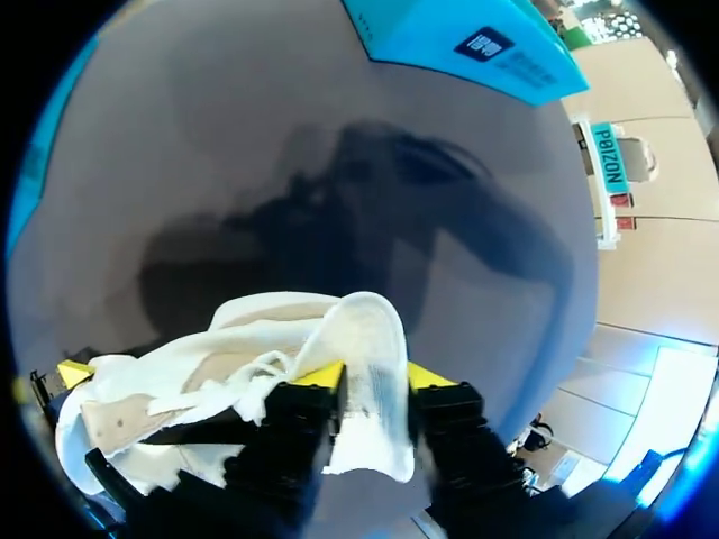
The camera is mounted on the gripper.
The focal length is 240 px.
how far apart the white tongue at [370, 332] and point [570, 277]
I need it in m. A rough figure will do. Best guess: 0.47 m.
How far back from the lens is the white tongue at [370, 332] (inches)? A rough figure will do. 5 in, roughly.
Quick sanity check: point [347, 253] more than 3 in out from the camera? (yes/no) Yes.
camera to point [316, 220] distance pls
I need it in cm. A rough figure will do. About 16 cm from the camera.
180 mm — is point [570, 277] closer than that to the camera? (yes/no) No.
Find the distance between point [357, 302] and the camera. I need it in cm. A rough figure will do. 11 cm.
